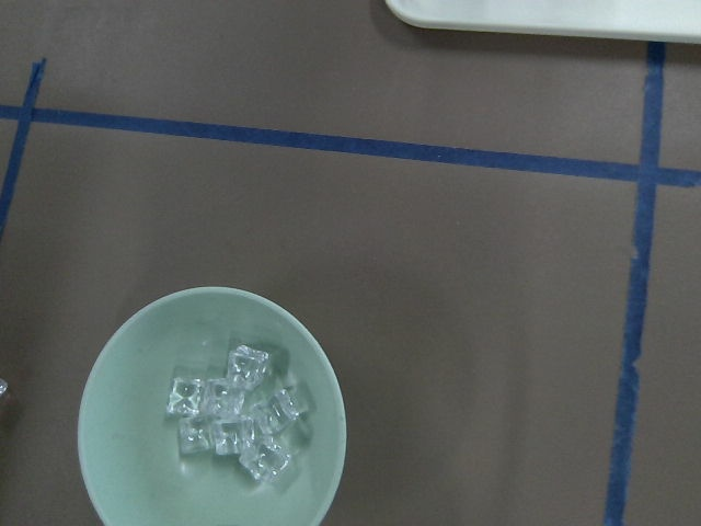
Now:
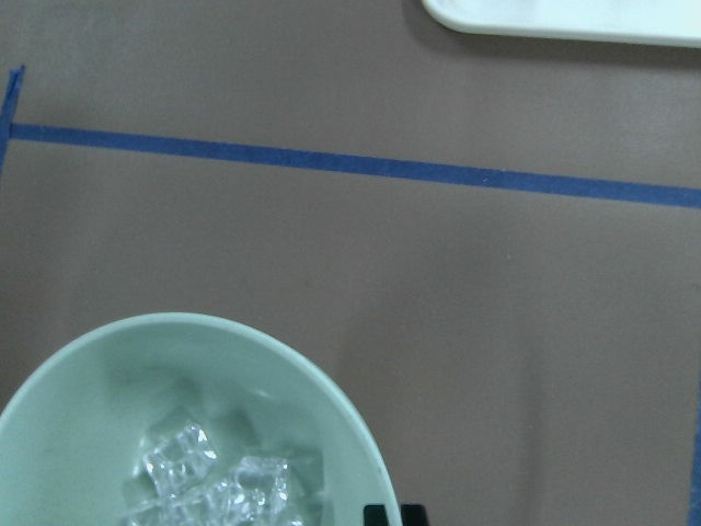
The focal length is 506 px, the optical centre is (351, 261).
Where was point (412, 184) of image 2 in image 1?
[375, 160]
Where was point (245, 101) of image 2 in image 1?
[234, 88]
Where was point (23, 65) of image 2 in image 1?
[44, 58]
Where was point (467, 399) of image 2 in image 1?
[417, 345]
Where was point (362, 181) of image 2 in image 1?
[332, 157]
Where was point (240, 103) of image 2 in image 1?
[229, 90]
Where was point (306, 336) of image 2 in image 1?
[280, 291]
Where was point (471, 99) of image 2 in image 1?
[428, 86]
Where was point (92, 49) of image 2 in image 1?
[103, 44]
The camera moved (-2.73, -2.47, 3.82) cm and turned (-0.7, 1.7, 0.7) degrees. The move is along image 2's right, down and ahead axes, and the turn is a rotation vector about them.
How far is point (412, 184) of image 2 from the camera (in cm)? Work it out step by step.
In image 1: (375, 160)
Lens distortion: small
Corrected for the turn = (375, 160) rotated by (0.7, -1.7, -0.7) degrees = (359, 153)
Shift in x = 359 - 412 = -53 px
Pixels from centre = 359 - 351 = 8 px
Depth = (focal length · move right - pixels from centre · move ahead) / shift = (506 · (-2.73) - 8 · 3.82) / (-53) = (-1381.38 - 30.56) / (-53) = -1411.94 / (-53) = 26.6 cm
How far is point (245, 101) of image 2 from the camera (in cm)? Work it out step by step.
In image 1: (234, 88)
Lens distortion: small
Corrected for the turn = (234, 88) rotated by (0.7, -1.7, -0.7) degrees = (215, 81)
Shift in x = 215 - 245 = -30 px
Pixels from centre = 215 - 351 = -136 px
Depth = (focal length · move right - pixels from centre · move ahead) / shift = (506 · (-2.73) - (-136) · 3.82) / (-30) = (-1381.38 - (-519.52)) / (-30) = -861.86 / (-30) = 28.7 cm
